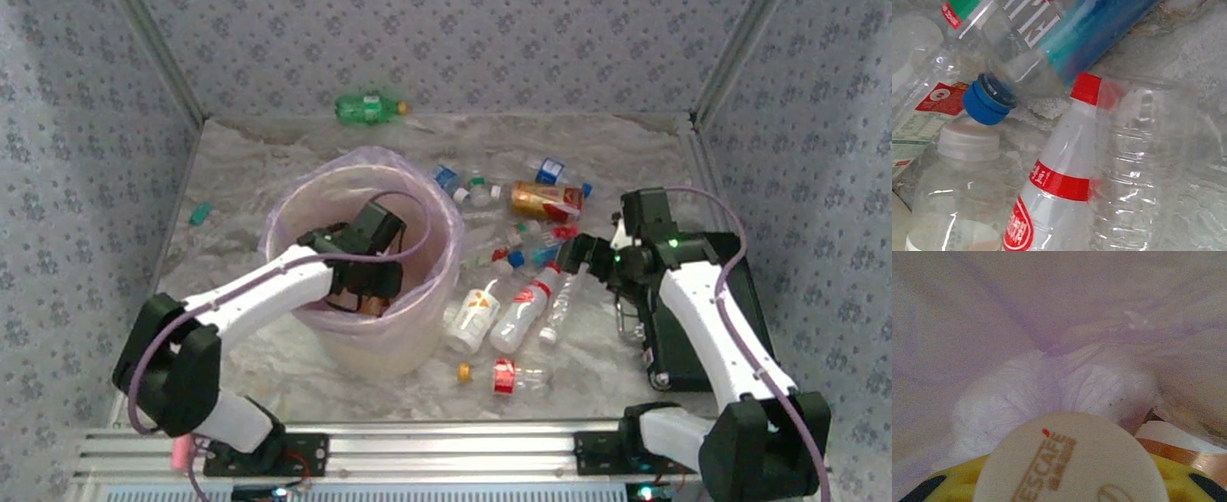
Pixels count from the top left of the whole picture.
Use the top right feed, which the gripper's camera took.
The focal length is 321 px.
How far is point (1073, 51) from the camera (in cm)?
18.6
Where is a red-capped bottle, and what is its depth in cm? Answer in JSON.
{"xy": [1046, 235], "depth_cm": 20.0}
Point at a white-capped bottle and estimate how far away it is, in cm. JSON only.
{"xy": [956, 203], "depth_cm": 23.6}
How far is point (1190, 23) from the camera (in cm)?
19.3
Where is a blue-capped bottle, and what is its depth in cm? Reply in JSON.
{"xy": [1046, 39], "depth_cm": 17.4}
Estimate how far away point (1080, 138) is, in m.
0.199
